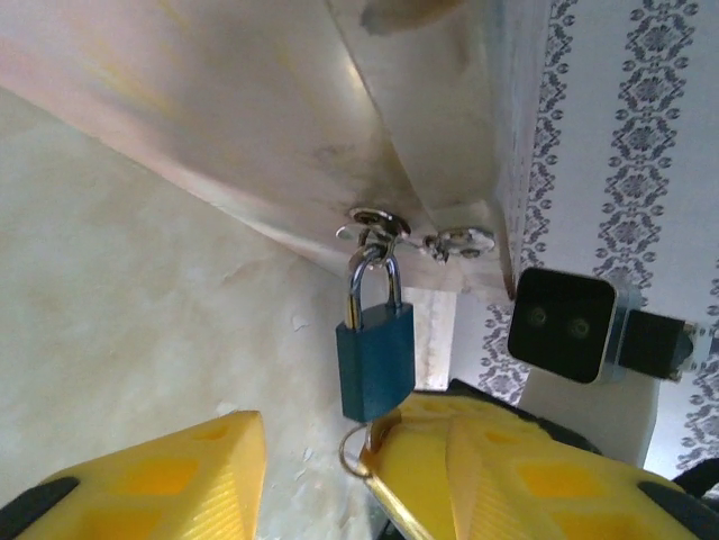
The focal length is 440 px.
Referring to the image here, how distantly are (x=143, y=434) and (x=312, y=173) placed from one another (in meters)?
0.084

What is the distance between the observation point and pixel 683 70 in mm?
534

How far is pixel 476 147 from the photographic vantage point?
68 mm

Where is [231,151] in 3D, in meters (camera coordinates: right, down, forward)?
(-0.024, -0.025, 0.090)

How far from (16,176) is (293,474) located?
6.68 inches

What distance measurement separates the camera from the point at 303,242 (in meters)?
0.160

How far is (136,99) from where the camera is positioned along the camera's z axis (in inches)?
2.99

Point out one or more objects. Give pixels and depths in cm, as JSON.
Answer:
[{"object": "hasp", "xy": [381, 218], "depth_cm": 10.7}]

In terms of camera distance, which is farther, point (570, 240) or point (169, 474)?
point (570, 240)

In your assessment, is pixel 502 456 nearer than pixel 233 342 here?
Yes

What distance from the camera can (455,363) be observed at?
2.239ft

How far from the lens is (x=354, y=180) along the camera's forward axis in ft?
0.299

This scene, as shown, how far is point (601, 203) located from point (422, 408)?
1.833 ft

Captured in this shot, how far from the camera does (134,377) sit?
113mm

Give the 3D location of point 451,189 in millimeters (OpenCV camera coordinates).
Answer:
(19, -16, 85)

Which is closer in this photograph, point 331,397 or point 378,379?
point 378,379

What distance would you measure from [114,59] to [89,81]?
11 millimetres

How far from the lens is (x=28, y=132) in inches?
3.26
